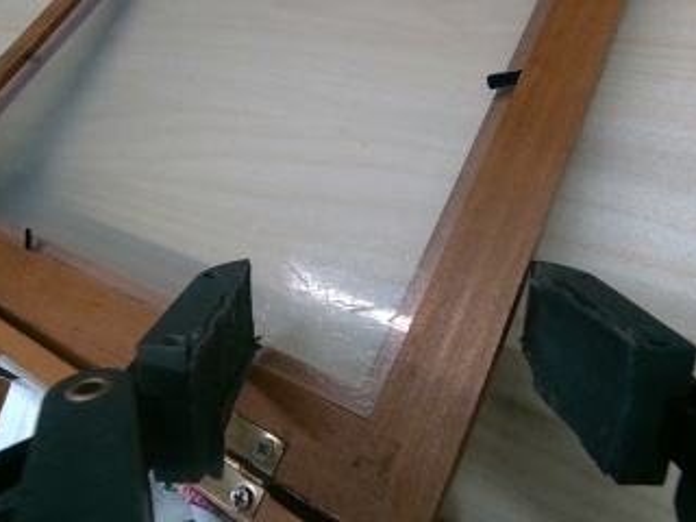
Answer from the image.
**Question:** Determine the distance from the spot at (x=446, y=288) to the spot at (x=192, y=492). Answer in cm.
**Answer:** 6.1 cm

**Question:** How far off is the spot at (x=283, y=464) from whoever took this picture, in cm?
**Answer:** 9.0 cm

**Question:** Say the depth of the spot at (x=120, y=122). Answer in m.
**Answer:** 0.224 m

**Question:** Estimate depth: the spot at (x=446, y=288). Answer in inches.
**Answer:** 3.9 in

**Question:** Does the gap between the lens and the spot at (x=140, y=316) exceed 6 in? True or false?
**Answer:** false

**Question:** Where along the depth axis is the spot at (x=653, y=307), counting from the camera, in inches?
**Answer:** 4.7 in

